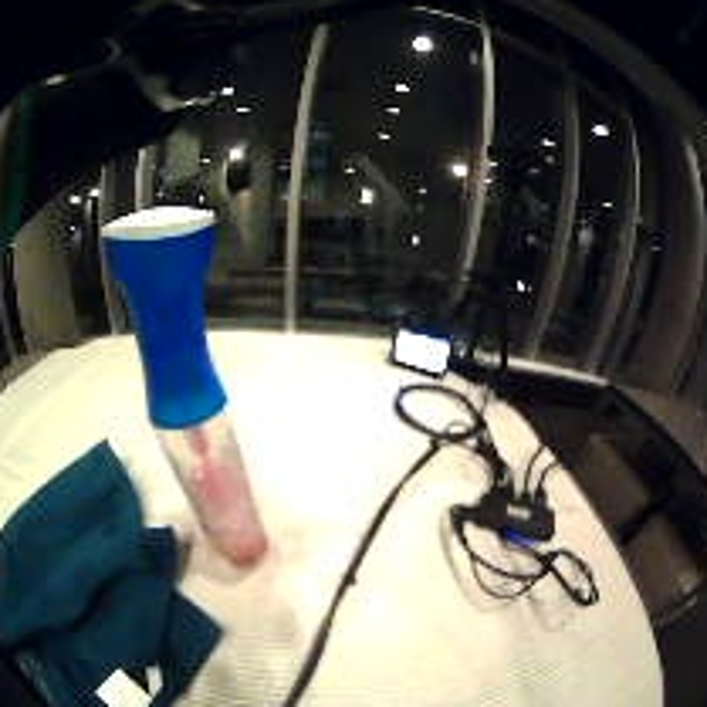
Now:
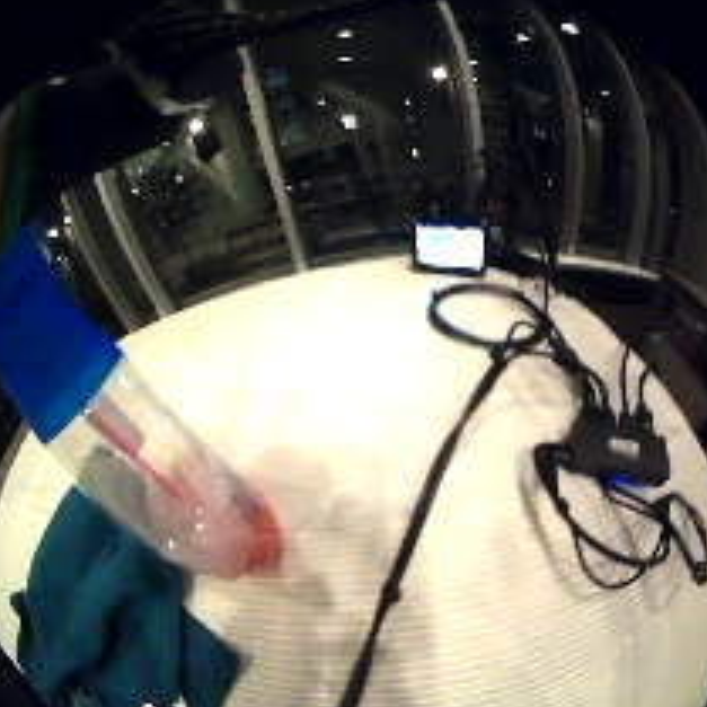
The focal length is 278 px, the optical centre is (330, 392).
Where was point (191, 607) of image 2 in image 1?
[180, 591]
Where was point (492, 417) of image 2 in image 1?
[425, 483]
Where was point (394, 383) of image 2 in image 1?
[357, 447]
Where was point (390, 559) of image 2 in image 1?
[341, 569]
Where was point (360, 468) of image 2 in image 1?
[326, 502]
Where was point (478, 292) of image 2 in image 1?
[435, 392]
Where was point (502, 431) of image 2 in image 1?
[431, 493]
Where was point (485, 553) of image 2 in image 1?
[410, 572]
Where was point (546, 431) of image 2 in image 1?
[462, 496]
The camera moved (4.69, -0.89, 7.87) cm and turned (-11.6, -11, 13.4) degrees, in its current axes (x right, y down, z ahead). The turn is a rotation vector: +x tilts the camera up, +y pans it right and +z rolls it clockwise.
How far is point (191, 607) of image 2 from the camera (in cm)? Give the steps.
Same point in image 1: (180, 591)
Lens distortion: too large to triangulate
Depth by eye ≈ 15.3 cm
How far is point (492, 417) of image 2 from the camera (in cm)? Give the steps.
Same point in image 1: (425, 483)
Lens distortion: too large to triangulate
Depth by eye ≈ 20.8 cm
